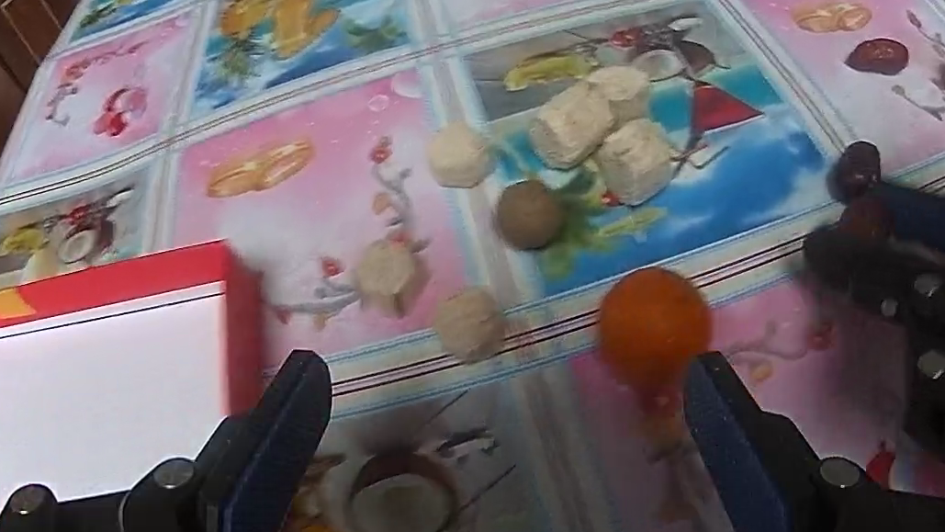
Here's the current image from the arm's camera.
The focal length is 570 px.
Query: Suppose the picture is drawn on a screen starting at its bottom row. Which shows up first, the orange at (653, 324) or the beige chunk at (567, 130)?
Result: the orange
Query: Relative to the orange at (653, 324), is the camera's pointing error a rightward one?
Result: no
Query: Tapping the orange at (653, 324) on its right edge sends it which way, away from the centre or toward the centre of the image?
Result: toward the centre
